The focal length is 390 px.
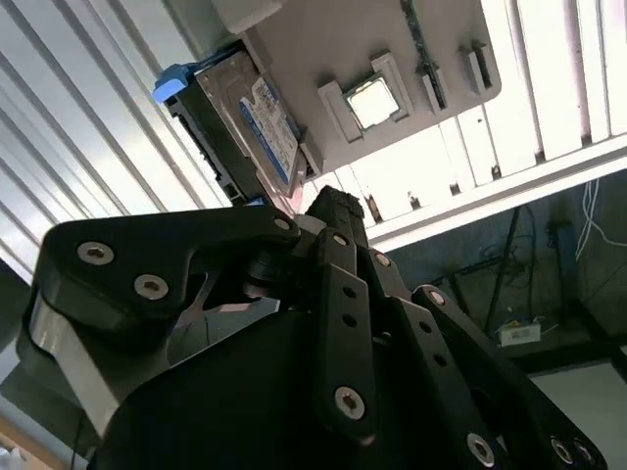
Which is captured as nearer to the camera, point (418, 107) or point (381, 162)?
point (418, 107)

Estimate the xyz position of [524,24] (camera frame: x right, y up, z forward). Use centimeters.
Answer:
(16.7, 16.3, 30.1)

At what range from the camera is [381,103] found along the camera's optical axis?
12.50 inches

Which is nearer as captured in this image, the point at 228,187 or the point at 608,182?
the point at 228,187

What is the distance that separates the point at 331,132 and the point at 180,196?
0.552ft

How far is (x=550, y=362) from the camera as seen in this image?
1.548 meters

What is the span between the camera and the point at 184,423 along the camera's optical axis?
0.190 ft

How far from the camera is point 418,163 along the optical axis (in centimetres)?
36.6

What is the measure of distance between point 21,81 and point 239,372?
0.399 meters

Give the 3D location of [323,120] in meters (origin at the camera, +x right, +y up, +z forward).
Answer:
(0.010, 0.097, 0.338)

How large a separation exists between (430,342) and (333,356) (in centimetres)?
3.0

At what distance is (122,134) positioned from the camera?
0.363m

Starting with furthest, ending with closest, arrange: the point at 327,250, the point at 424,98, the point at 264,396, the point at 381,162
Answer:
the point at 381,162 > the point at 424,98 > the point at 327,250 > the point at 264,396

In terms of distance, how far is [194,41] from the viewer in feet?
1.041

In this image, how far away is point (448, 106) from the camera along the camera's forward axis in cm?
32.9

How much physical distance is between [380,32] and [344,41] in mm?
29

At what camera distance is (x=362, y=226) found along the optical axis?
0.149 meters

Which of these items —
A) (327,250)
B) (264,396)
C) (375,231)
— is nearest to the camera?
(264,396)

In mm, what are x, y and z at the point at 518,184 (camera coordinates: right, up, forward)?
(199, 46, 371)

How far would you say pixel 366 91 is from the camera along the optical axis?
313 mm

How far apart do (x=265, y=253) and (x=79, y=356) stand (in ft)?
0.170

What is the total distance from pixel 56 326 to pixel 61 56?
0.346 metres
